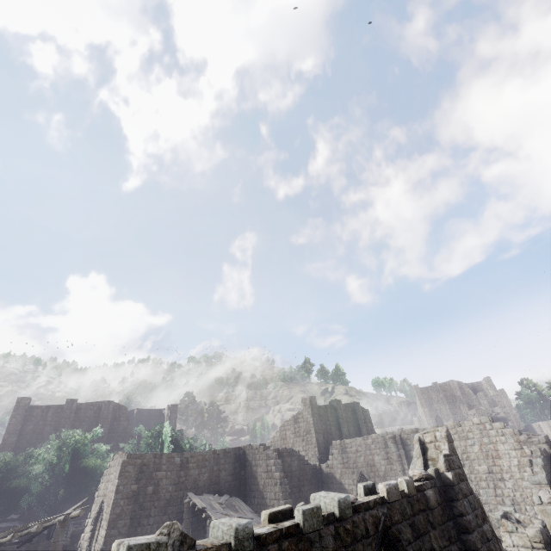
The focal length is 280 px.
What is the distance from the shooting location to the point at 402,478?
24.5ft

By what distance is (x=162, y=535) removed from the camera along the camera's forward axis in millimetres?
4012

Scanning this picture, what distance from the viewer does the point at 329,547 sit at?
17.0 feet

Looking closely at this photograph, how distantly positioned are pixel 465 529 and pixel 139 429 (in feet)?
113

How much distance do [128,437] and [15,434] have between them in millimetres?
12241

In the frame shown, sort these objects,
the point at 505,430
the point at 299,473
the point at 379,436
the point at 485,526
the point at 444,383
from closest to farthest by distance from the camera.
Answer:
the point at 485,526, the point at 505,430, the point at 379,436, the point at 299,473, the point at 444,383

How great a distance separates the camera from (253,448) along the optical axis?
2409cm

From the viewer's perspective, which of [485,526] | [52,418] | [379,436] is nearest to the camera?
[485,526]

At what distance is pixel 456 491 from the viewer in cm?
839

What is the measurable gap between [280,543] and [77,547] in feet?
91.1

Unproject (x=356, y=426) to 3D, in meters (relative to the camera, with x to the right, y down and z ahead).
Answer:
(10.90, 20.24, 36.91)

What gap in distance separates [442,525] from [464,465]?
17.1m

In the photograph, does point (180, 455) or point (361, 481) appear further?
point (361, 481)

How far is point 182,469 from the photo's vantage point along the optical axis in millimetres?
21375

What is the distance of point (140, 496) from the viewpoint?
19.0 m

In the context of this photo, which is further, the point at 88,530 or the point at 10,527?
the point at 10,527

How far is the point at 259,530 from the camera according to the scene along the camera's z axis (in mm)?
4746

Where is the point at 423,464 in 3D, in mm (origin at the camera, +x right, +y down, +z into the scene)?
(5217, 6677, 9734)

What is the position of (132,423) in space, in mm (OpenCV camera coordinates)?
(-24048, 24770, 46219)

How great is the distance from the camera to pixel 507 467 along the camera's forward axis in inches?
728

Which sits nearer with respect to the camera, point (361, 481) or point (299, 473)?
point (361, 481)

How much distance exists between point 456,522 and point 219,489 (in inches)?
789

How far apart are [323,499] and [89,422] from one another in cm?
4252
